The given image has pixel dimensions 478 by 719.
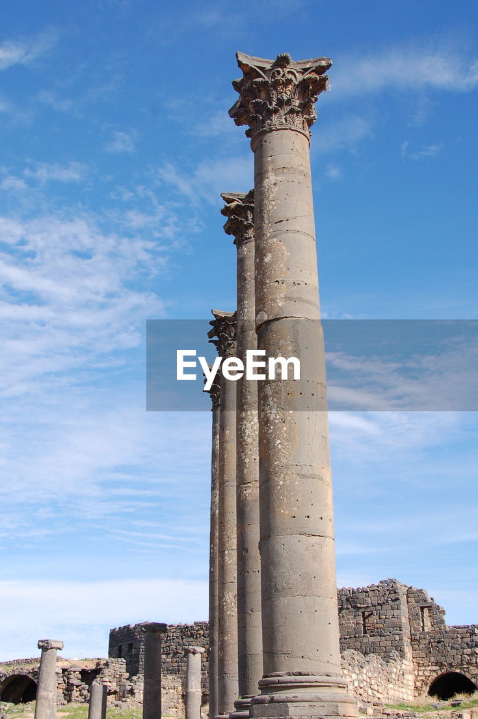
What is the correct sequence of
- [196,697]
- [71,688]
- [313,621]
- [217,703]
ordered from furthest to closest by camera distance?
1. [71,688]
2. [196,697]
3. [217,703]
4. [313,621]

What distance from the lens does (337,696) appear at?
8200mm

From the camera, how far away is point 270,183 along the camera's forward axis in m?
11.1

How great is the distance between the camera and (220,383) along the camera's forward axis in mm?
19398

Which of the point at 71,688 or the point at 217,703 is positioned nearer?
the point at 217,703

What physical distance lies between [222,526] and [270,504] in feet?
25.9

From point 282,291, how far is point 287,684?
4851mm

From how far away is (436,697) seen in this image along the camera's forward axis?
30.4 m

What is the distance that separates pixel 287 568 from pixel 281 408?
1.96 metres

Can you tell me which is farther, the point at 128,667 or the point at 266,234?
the point at 128,667

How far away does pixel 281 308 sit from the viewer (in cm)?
1024

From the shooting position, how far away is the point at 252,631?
13260 mm

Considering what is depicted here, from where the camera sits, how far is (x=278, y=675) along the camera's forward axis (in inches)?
330

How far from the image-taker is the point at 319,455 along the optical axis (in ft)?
30.9

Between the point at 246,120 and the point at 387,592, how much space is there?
24143 mm

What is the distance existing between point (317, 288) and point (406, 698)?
78.8ft

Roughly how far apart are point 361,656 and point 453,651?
484 cm

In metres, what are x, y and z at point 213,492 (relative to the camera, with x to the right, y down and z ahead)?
(-0.65, 3.38, 19.70)

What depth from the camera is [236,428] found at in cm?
1605

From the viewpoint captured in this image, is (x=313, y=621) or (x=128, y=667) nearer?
(x=313, y=621)

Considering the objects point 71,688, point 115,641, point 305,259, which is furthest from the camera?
point 115,641

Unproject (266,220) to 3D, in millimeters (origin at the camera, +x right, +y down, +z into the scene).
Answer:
(385, -1964, 10934)

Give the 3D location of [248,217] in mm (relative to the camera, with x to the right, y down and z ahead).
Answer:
(195, -3045, 16635)
